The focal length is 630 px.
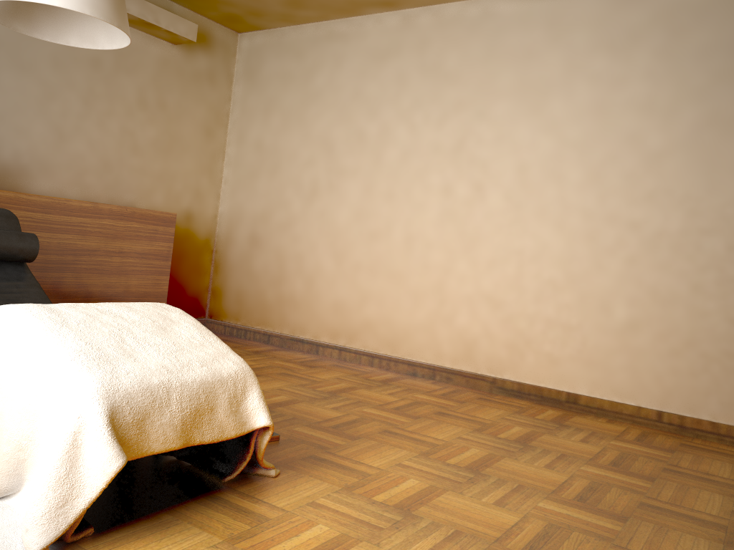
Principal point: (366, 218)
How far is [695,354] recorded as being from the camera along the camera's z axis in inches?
127

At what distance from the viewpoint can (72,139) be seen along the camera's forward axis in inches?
162

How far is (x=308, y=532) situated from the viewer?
1.70 metres

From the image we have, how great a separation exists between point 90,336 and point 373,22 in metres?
3.38

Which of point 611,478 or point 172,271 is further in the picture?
point 172,271

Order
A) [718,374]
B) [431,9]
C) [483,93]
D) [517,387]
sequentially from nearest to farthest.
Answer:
[718,374] < [517,387] < [483,93] < [431,9]

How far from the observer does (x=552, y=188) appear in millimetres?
3721

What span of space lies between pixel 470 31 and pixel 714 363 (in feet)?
7.90

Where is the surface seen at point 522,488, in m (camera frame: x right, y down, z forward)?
(0.54, 0.94, 2.21)

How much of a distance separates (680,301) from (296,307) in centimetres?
257

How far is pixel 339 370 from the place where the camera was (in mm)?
4014

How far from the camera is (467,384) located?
3.88 m

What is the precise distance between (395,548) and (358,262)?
9.25 ft

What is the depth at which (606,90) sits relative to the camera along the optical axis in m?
3.61

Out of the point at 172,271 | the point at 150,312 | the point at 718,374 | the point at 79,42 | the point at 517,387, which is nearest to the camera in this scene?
the point at 150,312

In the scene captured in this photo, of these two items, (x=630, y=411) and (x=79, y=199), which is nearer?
(x=630, y=411)

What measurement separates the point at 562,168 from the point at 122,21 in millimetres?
2550

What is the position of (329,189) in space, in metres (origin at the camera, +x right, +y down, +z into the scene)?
(-0.27, -0.21, 4.62)

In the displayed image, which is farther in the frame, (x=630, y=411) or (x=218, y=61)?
(x=218, y=61)

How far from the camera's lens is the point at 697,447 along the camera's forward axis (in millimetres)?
2997

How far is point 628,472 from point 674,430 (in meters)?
0.91

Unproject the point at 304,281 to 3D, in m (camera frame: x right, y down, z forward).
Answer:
(-0.46, 0.46, 4.65)

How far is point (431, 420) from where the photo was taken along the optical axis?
9.90 ft
